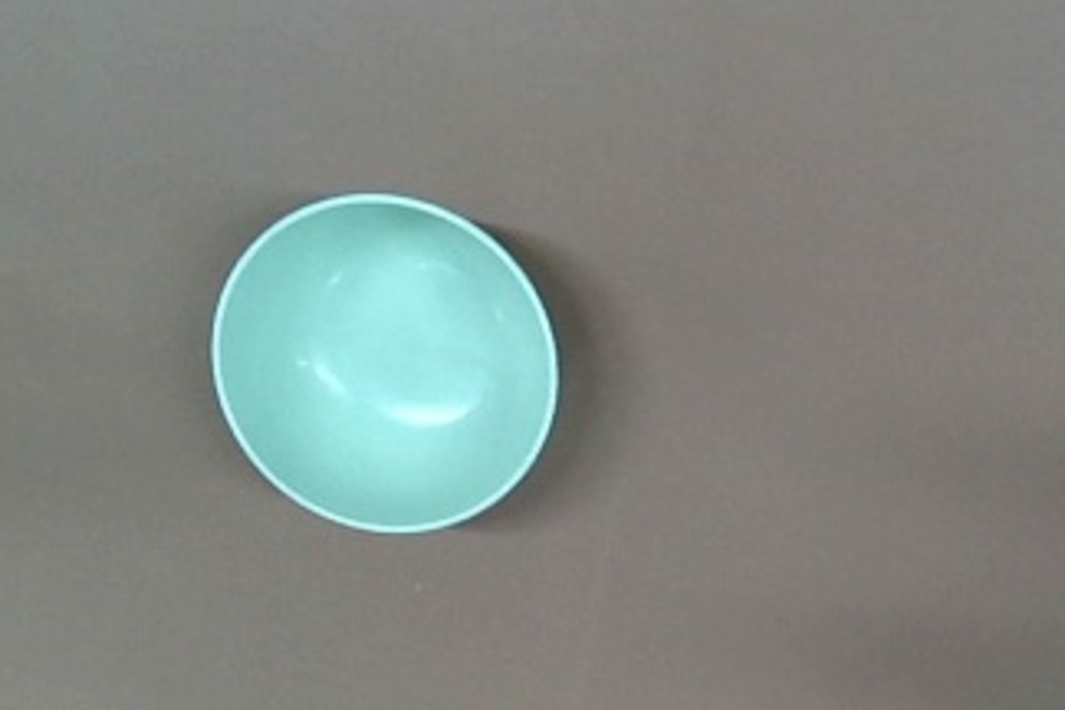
The real-world width of the green bowl is close to 13.4 cm.
From the viewpoint of this photo, the green bowl is 54.0 cm away.
